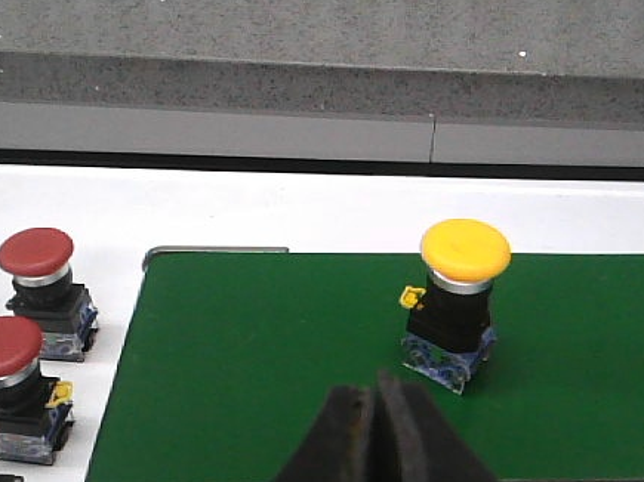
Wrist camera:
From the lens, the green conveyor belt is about 355 millimetres away.
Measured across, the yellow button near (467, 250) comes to 37 millimetres.
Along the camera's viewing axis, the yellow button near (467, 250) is 302 millimetres out.
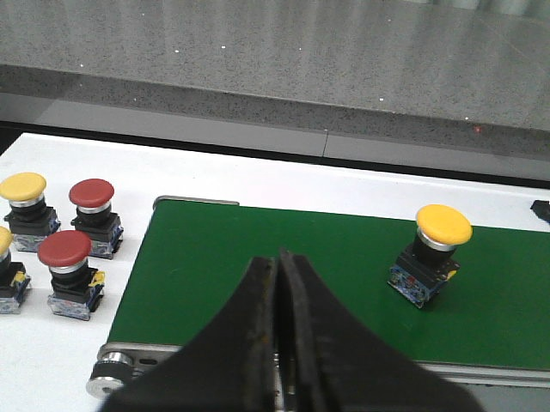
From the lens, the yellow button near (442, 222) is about 295 millimetres away.
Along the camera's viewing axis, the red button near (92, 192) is 385 millimetres out.
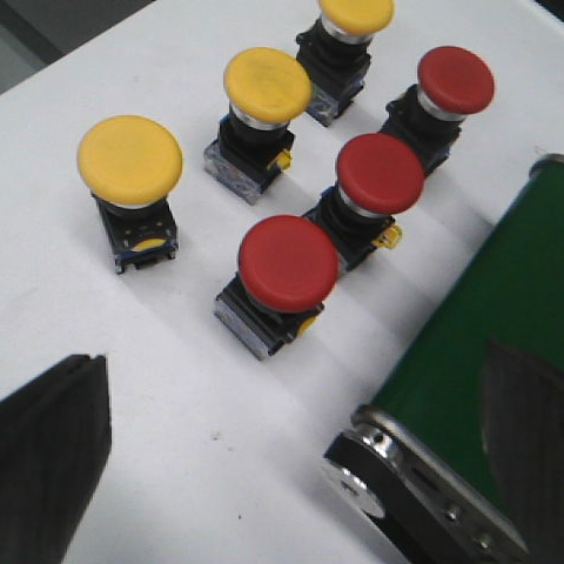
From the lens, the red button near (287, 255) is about 215 millimetres away.
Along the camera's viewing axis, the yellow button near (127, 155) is 218 millimetres out.
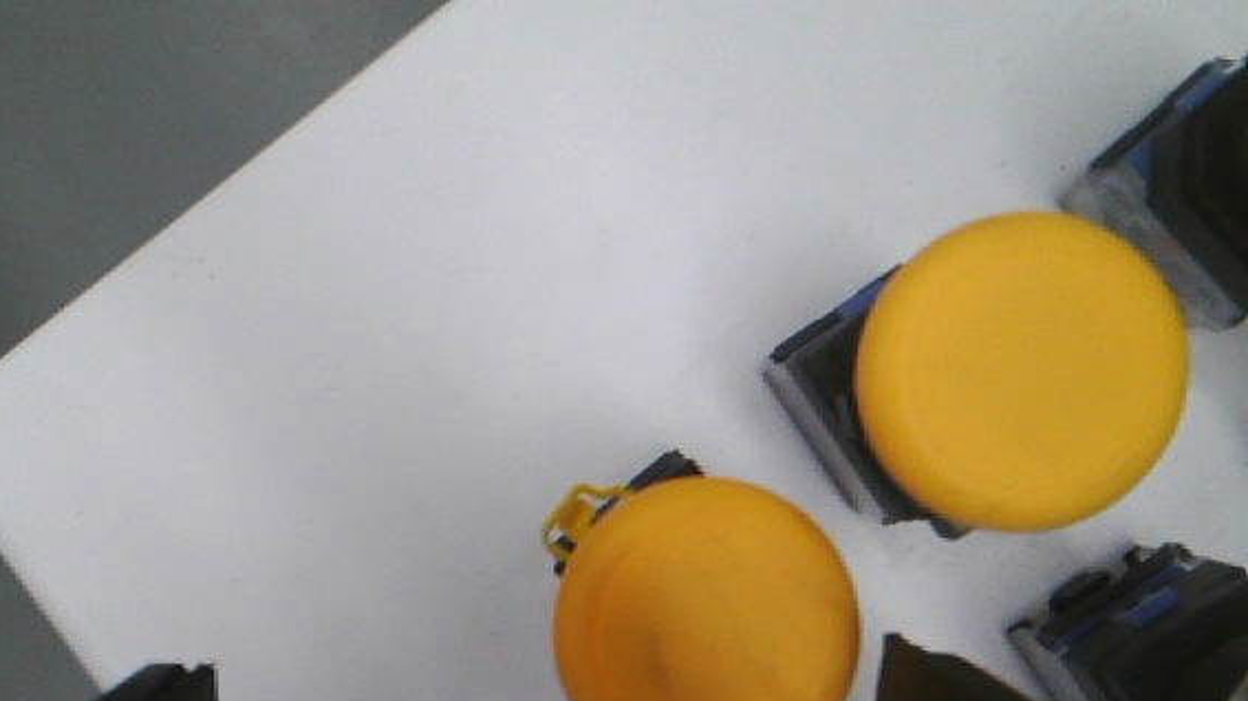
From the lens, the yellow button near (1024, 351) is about 129 millimetres away.
